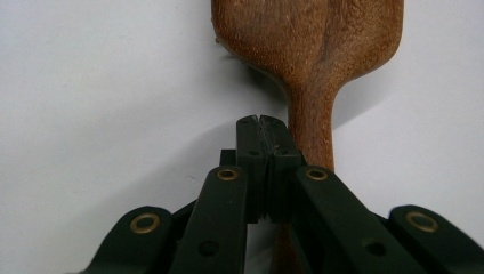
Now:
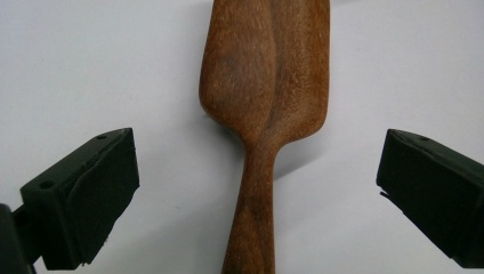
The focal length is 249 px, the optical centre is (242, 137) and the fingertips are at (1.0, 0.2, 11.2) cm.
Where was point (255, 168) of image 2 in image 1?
[307, 121]
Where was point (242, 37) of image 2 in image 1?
out of view
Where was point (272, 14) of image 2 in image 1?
out of view
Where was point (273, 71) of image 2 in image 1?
out of view
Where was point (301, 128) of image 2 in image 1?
[369, 57]
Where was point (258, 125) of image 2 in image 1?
[307, 57]
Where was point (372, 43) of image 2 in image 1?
out of view
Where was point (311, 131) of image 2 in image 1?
[381, 61]
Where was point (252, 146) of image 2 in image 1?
[300, 91]
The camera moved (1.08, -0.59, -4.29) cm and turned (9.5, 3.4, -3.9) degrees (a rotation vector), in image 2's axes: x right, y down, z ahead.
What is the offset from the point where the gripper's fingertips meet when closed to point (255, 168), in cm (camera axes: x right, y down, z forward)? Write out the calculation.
Match in image 1: (307, 121)
Lens distortion: small
Without the rotation = (307, 121) rotated by (-9.5, -3.4, 3.9) degrees = (291, 166)
Shift in x = 291 - 255 = 36 px
Pixels from centre = 291 - 242 = 49 px
Depth = (focal length * move right - pixels from centre * move ahead) / shift = (249 * 1.08 - 49 * (-4.29)) / 36 = (268.92 - (-210.21)) / 36 = 479.13 / 36 = 13.3 cm
Right of the camera = (x - centre x) * depth / focal length = (255 - 242) * 13.3 / 249 = 0.7 cm
Down from the camera = (y - centre y) * depth / focal length = (168 - 137) * 13.3 / 249 = 1.7 cm
From the fingertips = (right, down, depth) - fingertips = (0.7, 1.7, 13.3) - (1.0, 0.2, 11.2) = (-0.3, 1.5, 2.1) cm
Would the fingertips close on that exact spot? no
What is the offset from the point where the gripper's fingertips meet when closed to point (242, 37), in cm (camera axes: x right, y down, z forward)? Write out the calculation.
Match in image 1: out of view, so can't triangulate
Depth: about 15.2 cm
Right of the camera = (x - centre x) * depth / focal length = (242 - 242) * 15.2 / 249 = 0.0 cm
Down from the camera = (y - centre y) * depth / focal length = (37 - 137) * 15.2 / 249 = -6.1 cm
From the fingertips = (right, down, depth) - fingertips = (0.0, -6.1, 15.2) - (1.0, 0.2, 11.2) = (-1.0, -6.3, 4.0) cm
Would the fingertips close on that exact spot? no
